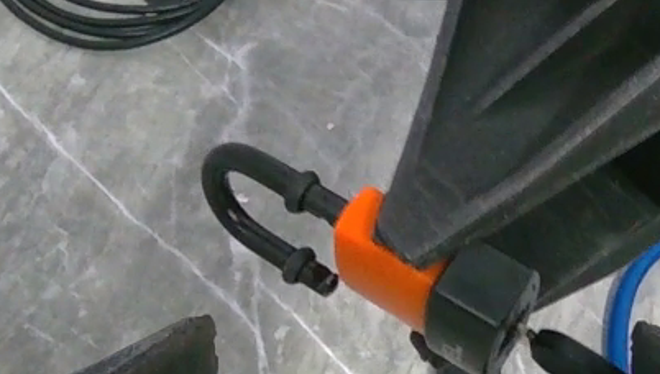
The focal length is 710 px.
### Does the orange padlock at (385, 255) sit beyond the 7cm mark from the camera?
Yes.

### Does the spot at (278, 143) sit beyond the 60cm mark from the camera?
No.

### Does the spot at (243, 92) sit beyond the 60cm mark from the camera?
No.

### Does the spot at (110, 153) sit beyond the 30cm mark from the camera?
Yes.

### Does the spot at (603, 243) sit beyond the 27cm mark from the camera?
No.

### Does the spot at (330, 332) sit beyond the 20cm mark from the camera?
Yes.

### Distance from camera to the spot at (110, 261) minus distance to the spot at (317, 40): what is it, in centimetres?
About -10cm.

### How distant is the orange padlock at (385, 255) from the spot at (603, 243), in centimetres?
About 7cm.

